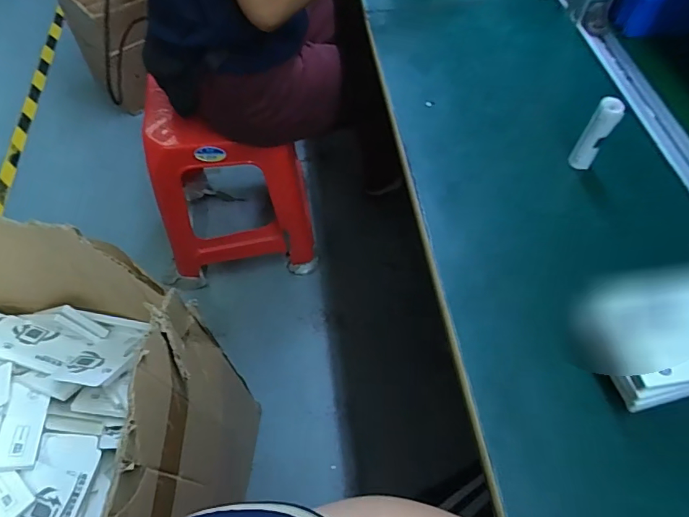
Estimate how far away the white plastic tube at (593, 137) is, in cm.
49.4
